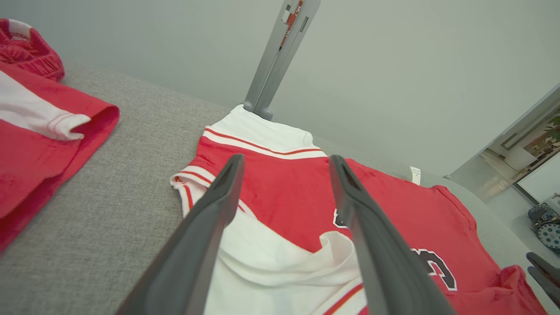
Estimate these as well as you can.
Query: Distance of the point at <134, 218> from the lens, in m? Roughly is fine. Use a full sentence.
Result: Seen from the camera, the point at <134, 218> lies at a depth of 0.14 meters.
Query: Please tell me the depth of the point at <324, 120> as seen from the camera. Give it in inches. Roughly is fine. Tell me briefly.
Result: The point at <324, 120> sits 27 inches from the camera.
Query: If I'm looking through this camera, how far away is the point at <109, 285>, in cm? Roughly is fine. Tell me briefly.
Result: The depth of the point at <109, 285> is 11 centimeters.
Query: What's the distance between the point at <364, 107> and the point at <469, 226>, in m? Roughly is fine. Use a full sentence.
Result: The direct distance between the point at <364, 107> and the point at <469, 226> works out to 0.45 meters.
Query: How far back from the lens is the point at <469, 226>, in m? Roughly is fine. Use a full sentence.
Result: The estimated depth of the point at <469, 226> from the camera is 0.32 meters.
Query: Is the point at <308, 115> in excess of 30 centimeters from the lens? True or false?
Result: true
